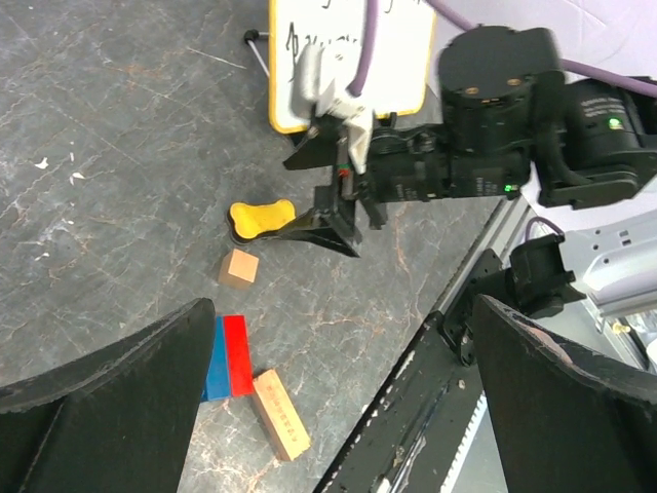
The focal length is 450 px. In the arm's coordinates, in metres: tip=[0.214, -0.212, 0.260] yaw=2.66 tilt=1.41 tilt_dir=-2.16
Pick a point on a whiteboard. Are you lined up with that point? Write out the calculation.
Whiteboard: at (322, 23)
Where the gripper would land if it went straight down: (155, 403)
Error right in the picture ~ 0.074 m
Error up in the picture ~ 0.379 m
Picture right, in the arm's axes = (cos(yaw), sin(yaw)) = (cos(2.66), sin(2.66)) = (-0.886, 0.463)
Picture up, in the arm's axes = (-sin(yaw), cos(yaw)) = (-0.463, -0.886)
Move = error right * picture right + error up * picture up = 0.074 * (-0.886, 0.463) + 0.379 * (-0.463, -0.886) = (-0.241, -0.302) m
Goal = tip + move = (0.214, -0.212) + (-0.241, -0.302) = (-0.027, -0.514) m
Distance to move = sqrt((-0.241)**2 + (-0.302)**2) = 0.386 m
Lined up (within 0.02 m)? 0.386 >= 0.02, so no
